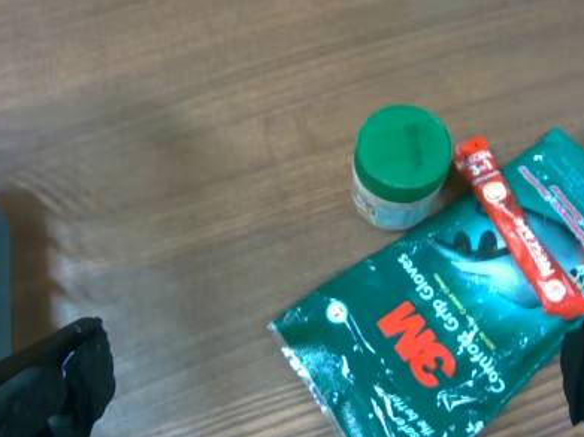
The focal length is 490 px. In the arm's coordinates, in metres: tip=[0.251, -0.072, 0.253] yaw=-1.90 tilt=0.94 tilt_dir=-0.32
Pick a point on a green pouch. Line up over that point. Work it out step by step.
Green pouch: pixel (421, 382)
Spot straight below the gripper: (345, 399)
Error right in the image ~ 0.051 m
Error up in the image ~ 0.010 m
Image right, in the arm's axes = (cos(yaw), sin(yaw)) = (cos(-1.90), sin(-1.90)) = (-0.323, -0.946)
Image up, in the arm's axes = (-sin(yaw), cos(yaw)) = (0.946, -0.323)
Move = error right * image right + error up * image up = 0.051 * (-0.323, -0.946) + 0.010 * (0.946, -0.323) = (-0.007, -0.051) m
Target = tip + move = (0.251, -0.072) + (-0.007, -0.051) = (0.244, -0.123) m
Length of the move = sqrt((-0.007)**2 + (-0.051)**2) = 0.051 m
Lined up to begin with (within 0.02 m)? 0.051 >= 0.02, so no
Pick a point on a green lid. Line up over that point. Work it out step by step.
Green lid: pixel (405, 146)
Spot straight below the gripper: (345, 399)
Error right in the image ~ 0.039 m
Error up in the image ~ 0.152 m
Image right, in the arm's axes = (cos(yaw), sin(yaw)) = (cos(-1.90), sin(-1.90)) = (-0.323, -0.946)
Image up, in the arm's axes = (-sin(yaw), cos(yaw)) = (0.946, -0.323)
Move = error right * image right + error up * image up = 0.039 * (-0.323, -0.946) + 0.152 * (0.946, -0.323) = (0.131, -0.086) m
Target = tip + move = (0.251, -0.072) + (0.131, -0.086) = (0.382, -0.158) m
Length of the move = sqrt(0.131**2 + (-0.086)**2) = 0.157 m
Lined up to begin with (within 0.02 m)? 0.157 >= 0.02, so no
